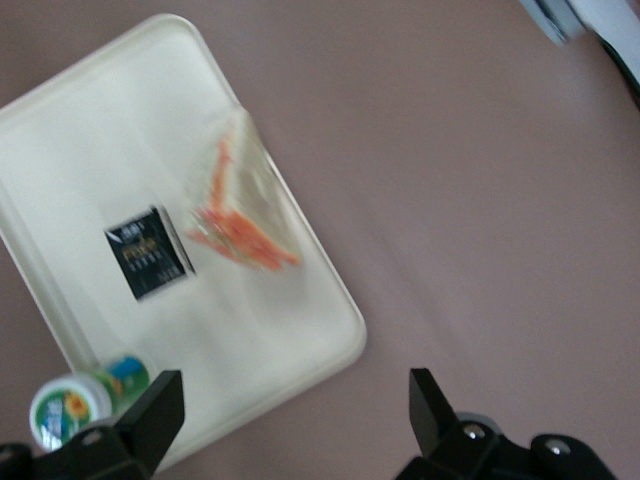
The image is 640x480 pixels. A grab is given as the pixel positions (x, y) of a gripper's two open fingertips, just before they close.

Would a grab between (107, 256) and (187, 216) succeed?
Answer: Yes

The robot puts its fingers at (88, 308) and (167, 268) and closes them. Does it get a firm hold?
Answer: No

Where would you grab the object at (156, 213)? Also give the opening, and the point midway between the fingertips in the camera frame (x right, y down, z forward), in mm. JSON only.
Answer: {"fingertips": [[116, 269], [196, 239]], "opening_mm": 83, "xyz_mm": [-161, 13, 367]}

